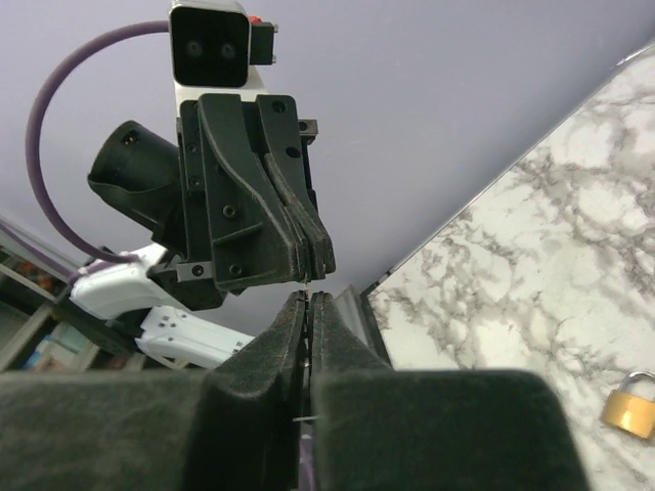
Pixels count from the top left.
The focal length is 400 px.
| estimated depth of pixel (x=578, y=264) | 46.8 centimetres |
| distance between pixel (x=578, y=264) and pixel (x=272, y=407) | 50.7 centimetres |
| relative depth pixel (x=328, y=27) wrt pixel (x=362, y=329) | -10.4 centimetres |
